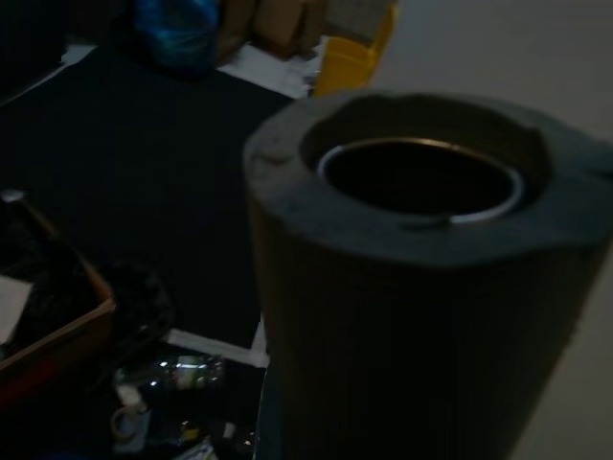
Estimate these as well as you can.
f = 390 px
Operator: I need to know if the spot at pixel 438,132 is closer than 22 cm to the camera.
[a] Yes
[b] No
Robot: a
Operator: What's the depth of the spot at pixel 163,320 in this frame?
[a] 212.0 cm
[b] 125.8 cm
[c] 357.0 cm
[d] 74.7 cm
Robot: d
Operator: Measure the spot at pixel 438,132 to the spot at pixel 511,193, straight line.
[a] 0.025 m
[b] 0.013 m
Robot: a
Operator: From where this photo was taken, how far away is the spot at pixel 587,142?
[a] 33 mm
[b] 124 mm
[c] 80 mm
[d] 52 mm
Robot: c
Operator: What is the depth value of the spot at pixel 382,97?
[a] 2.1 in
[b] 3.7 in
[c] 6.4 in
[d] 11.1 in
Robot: b
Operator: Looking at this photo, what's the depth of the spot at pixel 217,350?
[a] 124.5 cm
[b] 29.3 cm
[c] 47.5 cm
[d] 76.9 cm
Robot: d
